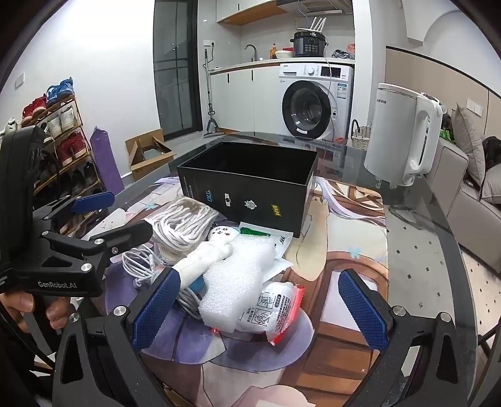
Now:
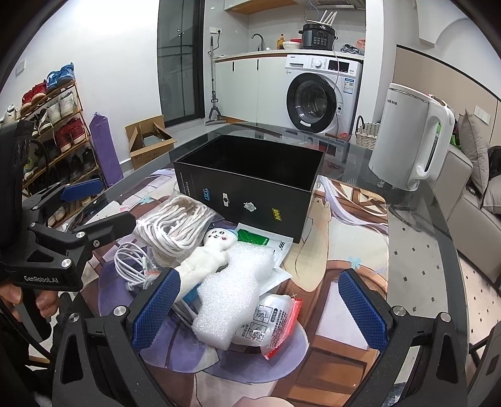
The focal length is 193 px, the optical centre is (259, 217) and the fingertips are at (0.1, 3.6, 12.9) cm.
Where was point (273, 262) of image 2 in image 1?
[274, 252]
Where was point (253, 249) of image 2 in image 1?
[255, 239]
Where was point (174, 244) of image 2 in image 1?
[181, 238]
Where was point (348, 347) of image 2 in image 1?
[354, 333]
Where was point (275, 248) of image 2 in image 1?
[276, 242]
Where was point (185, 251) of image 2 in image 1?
[191, 246]
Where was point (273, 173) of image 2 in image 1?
[271, 173]
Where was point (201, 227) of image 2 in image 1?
[205, 224]
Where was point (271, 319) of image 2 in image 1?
[275, 305]
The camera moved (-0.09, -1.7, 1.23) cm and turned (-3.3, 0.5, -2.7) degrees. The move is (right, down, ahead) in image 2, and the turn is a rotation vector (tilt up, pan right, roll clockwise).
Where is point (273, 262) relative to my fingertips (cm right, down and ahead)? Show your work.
Same point in image 1: (274, 252)
Lens distortion: small
Corrected for the turn = (274, 252) rotated by (3.3, -0.5, 2.7) degrees = (271, 241)
Parallax in y = 241 − 262 = -21 px
Pixels from centre = 241 − 217 = 24 px
Depth = (focal length × move down − pixels from centre × move ahead) / parallax = (193 × (-1.7) − 24 × 1.23) / (-21) = (-328.1 − 29.52) / (-21) = -357.62 / (-21) = 17.0 cm
Right of the camera = (x − centre x) × depth / focal length = (273 − 259) × 17.0 / 193 = 1.2 cm
Down from the camera = (y − centre y) × depth / focal length = (262 − 217) × 17.0 / 193 = 4.0 cm
From the fingertips = (right, down, depth) − fingertips = (1.2, 4.0, 17.0) − (0.1, 3.6, 12.9) = (1.1, 0.4, 4.1) cm
Would closing now pinch that exact spot? no
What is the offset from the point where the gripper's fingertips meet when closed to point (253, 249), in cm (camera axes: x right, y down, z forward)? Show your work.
Same point in image 1: (255, 239)
Lens distortion: small
Corrected for the turn = (255, 239) rotated by (3.3, -0.5, 2.7) degrees = (253, 228)
Parallax in y = 228 − 249 = -21 px
Pixels from centre = 228 − 217 = 11 px
Depth = (focal length × move down − pixels from centre × move ahead) / parallax = (193 × (-1.7) − 11 × 1.23) / (-21) = (-328.1 − 13.53) / (-21) = -341.63 / (-21) = 16.3 cm
Right of the camera = (x − centre x) × depth / focal length = (253 − 259) × 16.3 / 193 = -0.5 cm
Down from the camera = (y − centre y) × depth / focal length = (249 − 217) × 16.3 / 193 = 2.7 cm
From the fingertips = (right, down, depth) − fingertips = (-0.5, 2.7, 16.3) − (0.1, 3.6, 12.9) = (-0.6, -0.9, 3.4) cm
Would closing now pinch that exact spot? no
